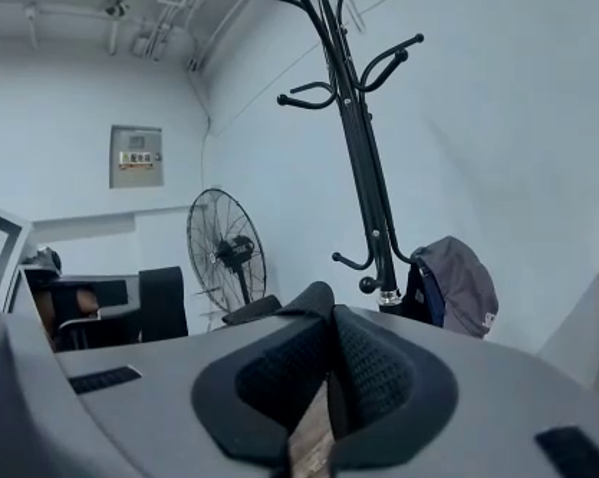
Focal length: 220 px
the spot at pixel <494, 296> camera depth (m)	0.31
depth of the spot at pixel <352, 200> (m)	1.05
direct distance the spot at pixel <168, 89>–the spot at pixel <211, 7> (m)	0.93
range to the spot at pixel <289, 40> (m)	1.11
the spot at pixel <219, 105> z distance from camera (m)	1.84
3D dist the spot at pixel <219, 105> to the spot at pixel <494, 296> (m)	2.38
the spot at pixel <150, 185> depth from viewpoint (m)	1.78
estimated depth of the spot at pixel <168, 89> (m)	1.79
